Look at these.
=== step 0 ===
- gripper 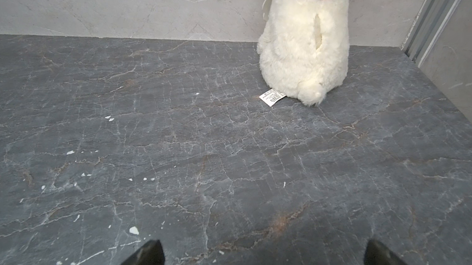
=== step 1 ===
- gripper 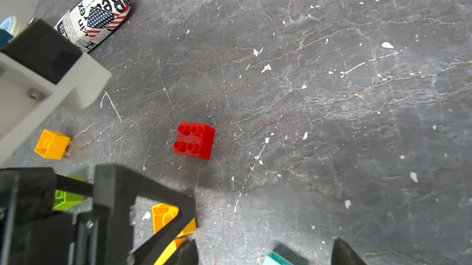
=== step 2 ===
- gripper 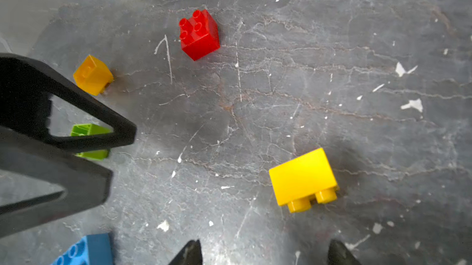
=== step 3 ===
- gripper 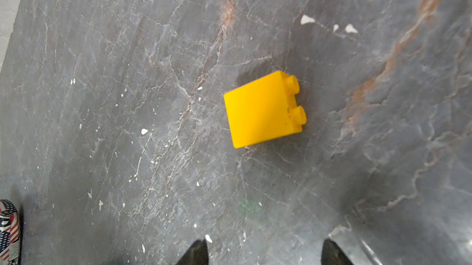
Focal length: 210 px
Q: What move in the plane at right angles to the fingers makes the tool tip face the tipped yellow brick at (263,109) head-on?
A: You'd go 0.1 in left and 1.8 in up.
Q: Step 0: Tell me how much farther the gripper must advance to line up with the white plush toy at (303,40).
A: 7.7 in ahead.
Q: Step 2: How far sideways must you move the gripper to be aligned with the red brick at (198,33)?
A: That's 2.5 in left.
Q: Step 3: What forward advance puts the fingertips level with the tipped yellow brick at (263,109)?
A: The tipped yellow brick at (263,109): 1.8 in.
